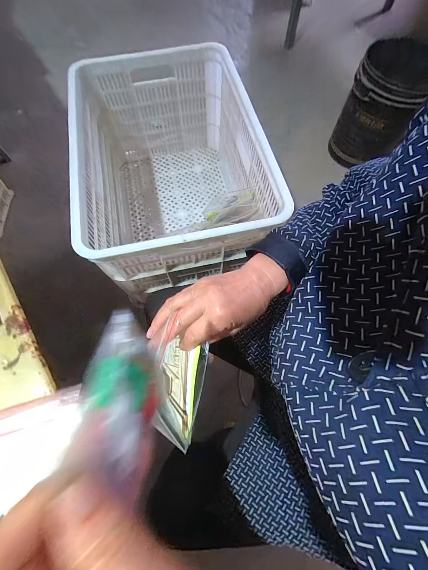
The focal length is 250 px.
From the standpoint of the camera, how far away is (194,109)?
80.5 centimetres

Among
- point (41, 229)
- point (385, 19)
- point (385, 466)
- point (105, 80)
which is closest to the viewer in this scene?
point (385, 466)

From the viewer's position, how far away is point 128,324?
0.501ft

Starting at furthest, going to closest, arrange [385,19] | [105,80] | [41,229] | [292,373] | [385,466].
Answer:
[385,19], [41,229], [105,80], [292,373], [385,466]

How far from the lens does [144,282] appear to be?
60.2 centimetres

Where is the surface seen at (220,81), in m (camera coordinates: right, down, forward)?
(0.020, -0.597, 0.729)

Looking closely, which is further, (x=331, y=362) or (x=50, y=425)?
(x=50, y=425)

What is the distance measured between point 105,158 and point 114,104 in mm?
157

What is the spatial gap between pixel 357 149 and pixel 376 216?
1260 millimetres

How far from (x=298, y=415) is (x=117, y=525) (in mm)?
131

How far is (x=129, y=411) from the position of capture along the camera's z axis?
0.132 m

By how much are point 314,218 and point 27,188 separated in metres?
1.301

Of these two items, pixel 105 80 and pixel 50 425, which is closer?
pixel 50 425

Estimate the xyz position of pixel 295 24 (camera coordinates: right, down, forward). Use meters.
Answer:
(0.540, -1.734, 1.653)

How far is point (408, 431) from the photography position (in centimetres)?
13.7

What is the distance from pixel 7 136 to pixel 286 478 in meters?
2.029

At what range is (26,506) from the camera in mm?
94

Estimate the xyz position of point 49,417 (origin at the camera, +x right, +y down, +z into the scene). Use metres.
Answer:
(-0.156, 0.126, 0.237)

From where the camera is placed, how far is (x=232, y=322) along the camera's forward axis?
0.258 meters

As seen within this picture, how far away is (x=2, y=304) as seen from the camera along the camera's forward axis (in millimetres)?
308

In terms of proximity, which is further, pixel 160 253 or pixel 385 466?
pixel 160 253

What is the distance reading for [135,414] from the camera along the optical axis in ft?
0.438

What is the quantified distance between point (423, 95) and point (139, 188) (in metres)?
1.180
